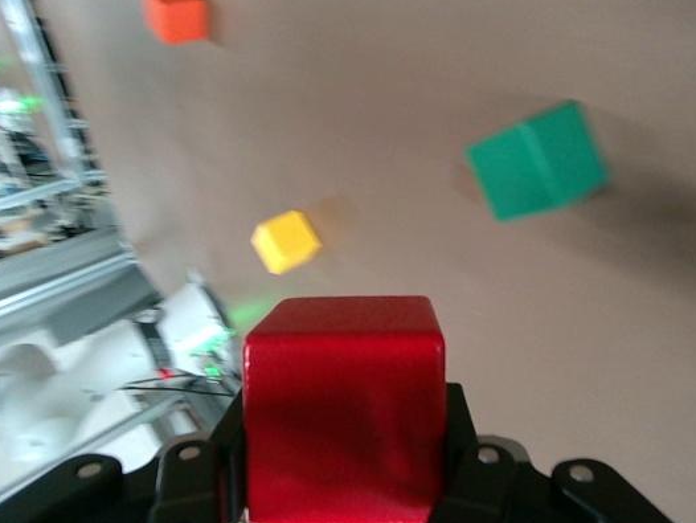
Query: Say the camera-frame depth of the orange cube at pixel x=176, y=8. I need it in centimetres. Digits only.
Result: 57.4
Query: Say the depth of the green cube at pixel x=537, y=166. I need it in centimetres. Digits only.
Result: 26.2
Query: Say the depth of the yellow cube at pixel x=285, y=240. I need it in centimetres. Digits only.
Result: 58.7
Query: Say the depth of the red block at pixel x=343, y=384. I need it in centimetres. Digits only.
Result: 12.6
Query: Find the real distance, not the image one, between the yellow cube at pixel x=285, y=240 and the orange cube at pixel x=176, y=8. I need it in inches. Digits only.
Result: 11.4
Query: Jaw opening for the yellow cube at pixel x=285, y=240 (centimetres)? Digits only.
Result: 7.3
